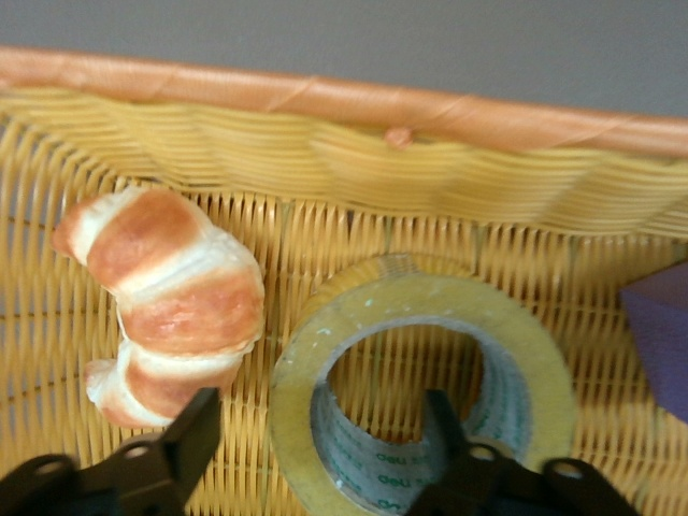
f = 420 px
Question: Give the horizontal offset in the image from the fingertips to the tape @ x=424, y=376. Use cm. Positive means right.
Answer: 4.7

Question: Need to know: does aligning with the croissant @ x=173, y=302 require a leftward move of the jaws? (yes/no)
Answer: Yes.

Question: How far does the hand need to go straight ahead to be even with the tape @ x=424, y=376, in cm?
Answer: 3.7

